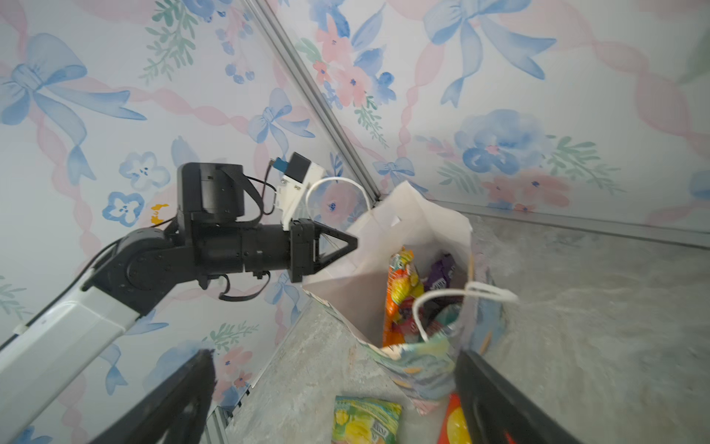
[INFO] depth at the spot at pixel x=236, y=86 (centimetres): 56.5
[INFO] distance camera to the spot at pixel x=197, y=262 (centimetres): 27.8
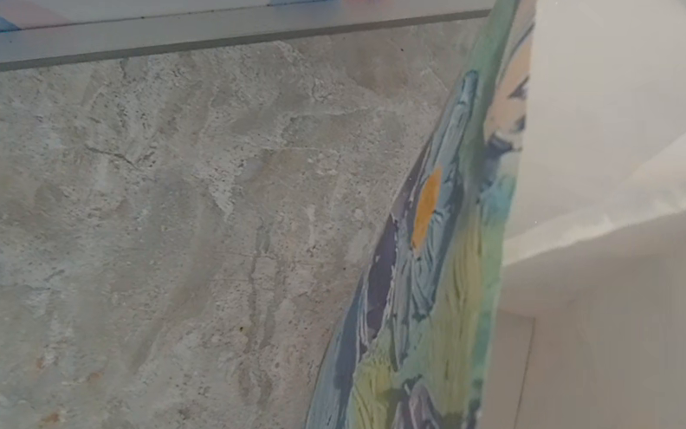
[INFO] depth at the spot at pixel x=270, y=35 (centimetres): 41.4
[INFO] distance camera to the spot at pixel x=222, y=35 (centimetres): 41.5
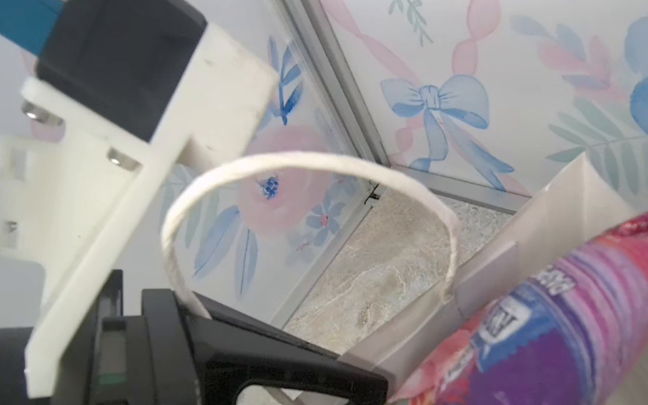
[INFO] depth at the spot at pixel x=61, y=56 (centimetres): 11.6
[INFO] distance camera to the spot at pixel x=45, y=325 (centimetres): 12.0
